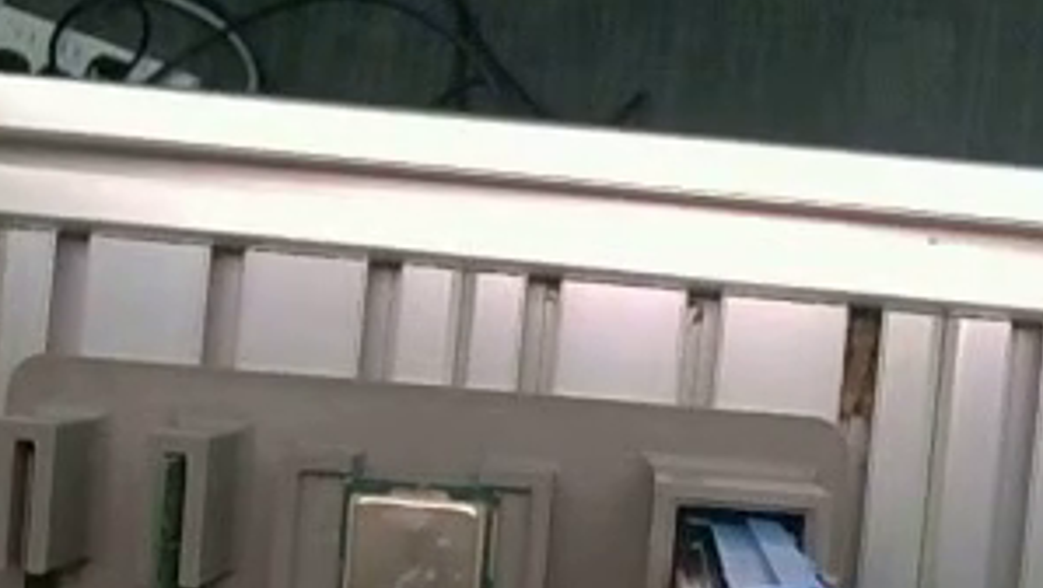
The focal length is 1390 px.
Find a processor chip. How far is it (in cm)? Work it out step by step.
Pixel: (414, 572)
Edge pixels: (346, 558), (485, 569)
Size in pixels = √((485 - 346)² + (569 - 558)²) = 139 px
Physical size ≈ 3.3 cm
Distance from the camera = focal length · physical size / size in pixels = 1390 · 3.3 / 139 = 33.0 cm
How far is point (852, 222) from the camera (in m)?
0.342
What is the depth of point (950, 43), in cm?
116.1
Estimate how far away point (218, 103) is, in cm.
34.5
